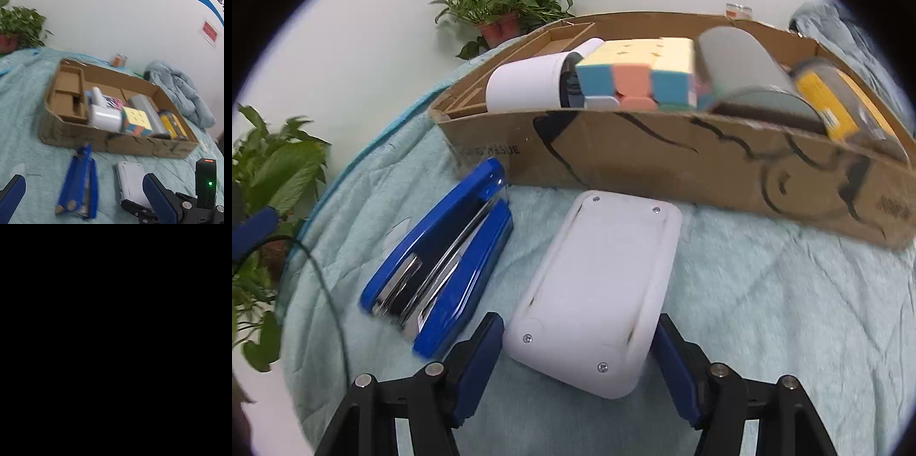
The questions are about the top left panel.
**Give the depth of pixel (176, 74) relative to the camera.
A. 48.2 centimeters
B. 72.1 centimeters**
B

**I want to know how far the shallow cardboard box near (74, 132) is from the flat white case near (129, 183).
A. 14.5 centimeters
B. 10.2 centimeters**
A

**I need to know: is the blue stapler near (81, 185) nearer the camera than the pastel puzzle cube near (136, 121) is?
A. Yes
B. No**
A

